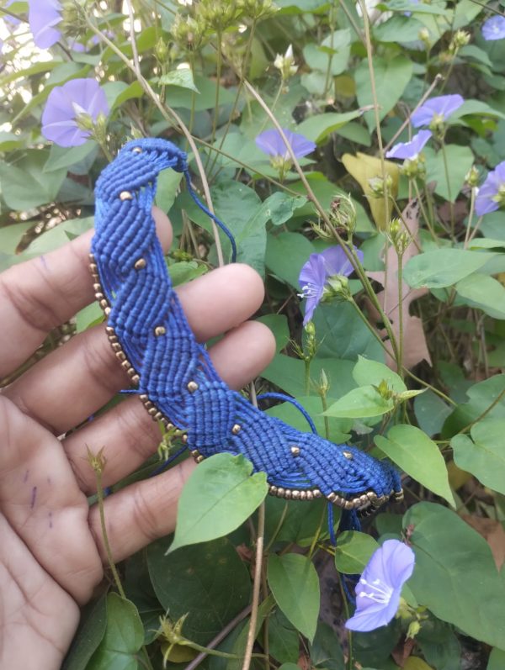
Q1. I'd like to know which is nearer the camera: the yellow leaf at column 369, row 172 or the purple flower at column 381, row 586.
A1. purple flower

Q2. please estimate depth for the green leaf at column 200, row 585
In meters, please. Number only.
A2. 0.269

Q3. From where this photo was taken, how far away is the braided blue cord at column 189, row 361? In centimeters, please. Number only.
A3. 25.7

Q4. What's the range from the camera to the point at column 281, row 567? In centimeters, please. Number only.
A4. 25.2

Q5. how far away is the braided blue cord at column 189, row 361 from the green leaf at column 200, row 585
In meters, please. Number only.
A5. 0.070

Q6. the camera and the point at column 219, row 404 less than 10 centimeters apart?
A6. No.

